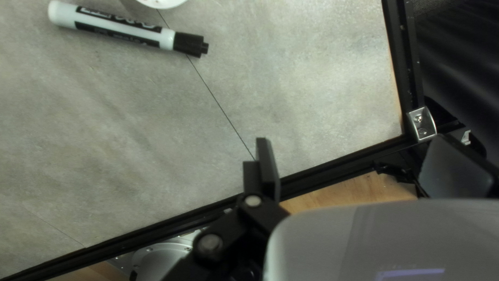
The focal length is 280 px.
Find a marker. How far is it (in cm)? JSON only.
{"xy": [119, 25], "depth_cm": 20.7}
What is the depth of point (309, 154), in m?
0.310
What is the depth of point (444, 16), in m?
0.418
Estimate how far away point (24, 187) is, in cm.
31.6
